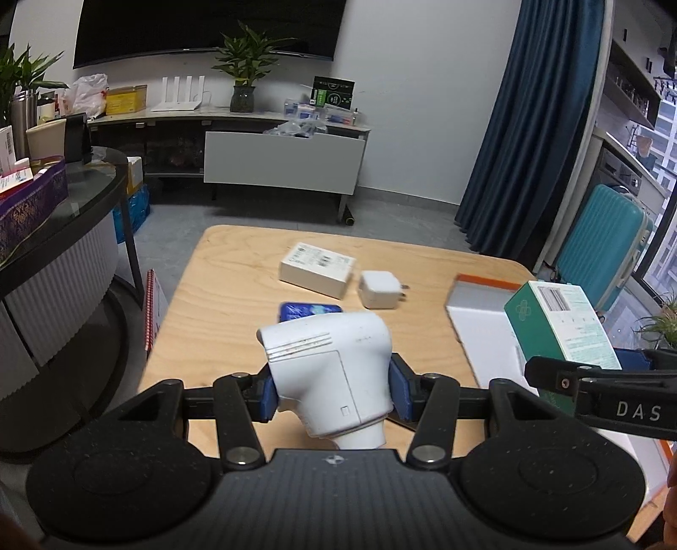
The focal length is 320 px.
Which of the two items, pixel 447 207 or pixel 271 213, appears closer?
pixel 271 213

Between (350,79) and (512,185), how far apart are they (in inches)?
35.82

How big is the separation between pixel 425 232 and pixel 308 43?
1080 millimetres

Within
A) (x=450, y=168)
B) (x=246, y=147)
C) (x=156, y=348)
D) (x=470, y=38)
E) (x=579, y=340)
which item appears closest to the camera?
(x=579, y=340)

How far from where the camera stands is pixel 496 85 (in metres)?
1.29

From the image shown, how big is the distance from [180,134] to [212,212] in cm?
37.4

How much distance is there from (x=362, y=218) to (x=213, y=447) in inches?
54.29

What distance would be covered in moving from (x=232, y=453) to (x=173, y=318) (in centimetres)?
25.7

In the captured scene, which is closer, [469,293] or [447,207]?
[469,293]

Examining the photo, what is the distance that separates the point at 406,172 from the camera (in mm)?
1635

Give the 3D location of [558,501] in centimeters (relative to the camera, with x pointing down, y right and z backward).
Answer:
(3.9, 4.0, -3.7)

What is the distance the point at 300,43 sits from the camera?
3.561 ft

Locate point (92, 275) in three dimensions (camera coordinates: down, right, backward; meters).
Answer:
(-0.025, -0.410, -0.413)

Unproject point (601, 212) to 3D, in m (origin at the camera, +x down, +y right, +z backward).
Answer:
(-0.368, 1.248, -1.061)

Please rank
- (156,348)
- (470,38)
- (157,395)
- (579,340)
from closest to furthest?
(157,395) → (579,340) → (156,348) → (470,38)

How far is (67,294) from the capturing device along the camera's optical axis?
348mm

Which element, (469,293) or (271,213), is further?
(271,213)

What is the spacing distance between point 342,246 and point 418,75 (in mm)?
1365

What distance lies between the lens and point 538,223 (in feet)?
3.72

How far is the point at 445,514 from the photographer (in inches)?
1.63

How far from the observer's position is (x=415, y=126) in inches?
57.52

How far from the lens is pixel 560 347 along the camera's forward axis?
0.14 m

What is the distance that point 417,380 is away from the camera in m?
0.11
